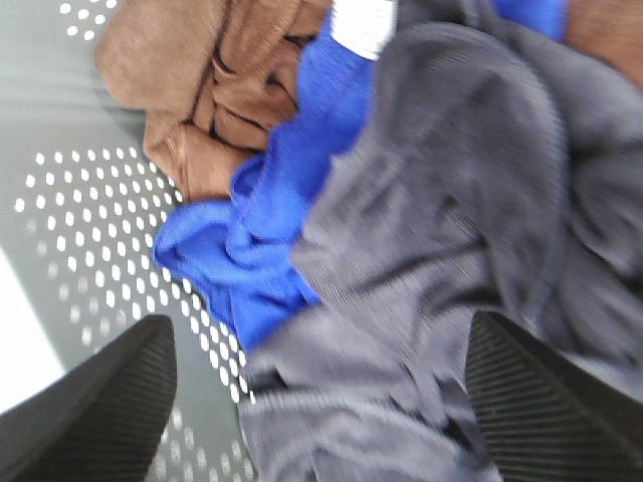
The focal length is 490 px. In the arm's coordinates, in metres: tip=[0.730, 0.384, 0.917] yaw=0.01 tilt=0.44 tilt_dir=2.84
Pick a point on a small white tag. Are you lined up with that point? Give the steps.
Small white tag: at (363, 24)
Spot straight below the gripper: (429, 225)
Error right in the image ≈ -0.028 m
Error up in the image ≈ 0.090 m
Image right, in the arm's axes = (cos(yaw), sin(yaw)) = (cos(0.01), sin(0.01)) = (1.000, 0.010)
Image up, in the arm's axes = (-sin(yaw), cos(yaw)) = (-0.010, 1.000)
Move = error right × image right + error up × image up = -0.028 × (1.000, 0.010) + 0.090 × (-0.010, 1.000) = (-0.029, 0.090) m
Target = tip + move = (0.730, 0.384) + (-0.029, 0.090) = (0.701, 0.474) m
Distance to move = √((-0.029)² + 0.090²) = 0.095 m
Lined up (within 0.02 m)? 0.095 ≥ 0.02, so no
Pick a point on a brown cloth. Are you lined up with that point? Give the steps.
Brown cloth: at (208, 65)
Spot straight below the gripper: (429, 225)
Error right in the image ≈ -0.115 m
Error up in the image ≈ 0.075 m
Image right, in the arm's axes = (cos(yaw), sin(yaw)) = (cos(0.01), sin(0.01)) = (1.000, 0.010)
Image up, in the arm's axes = (-sin(yaw), cos(yaw)) = (-0.010, 1.000)
Move = error right × image right + error up × image up = -0.115 × (1.000, 0.010) + 0.075 × (-0.010, 1.000) = (-0.116, 0.074) m
Target = tip + move = (0.730, 0.384) + (-0.116, 0.074) = (0.614, 0.458) m
Distance to move = √((-0.116)² + 0.074²) = 0.138 m
Lined up (within 0.02 m)? 0.138 ≥ 0.02, so no
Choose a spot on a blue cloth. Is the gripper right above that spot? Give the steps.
Blue cloth: at (228, 246)
Spot straight below the gripper: (429, 225)
Error right in the image ≈ -0.099 m
Error up in the image ≈ -0.017 m
Image right, in the arm's axes = (cos(yaw), sin(yaw)) = (cos(0.01), sin(0.01)) = (1.000, 0.010)
Image up, in the arm's axes = (-sin(yaw), cos(yaw)) = (-0.010, 1.000)
Move = error right × image right + error up × image up = -0.099 × (1.000, 0.010) + (-0.017) × (-0.010, 1.000) = (-0.099, -0.018) m
Target = tip + move = (0.730, 0.384) + (-0.099, -0.018) = (0.631, 0.366) m
Distance to move = √((-0.099)² + (-0.018)²) = 0.101 m
Lined up (within 0.02 m)? 0.101 ≥ 0.02, so no
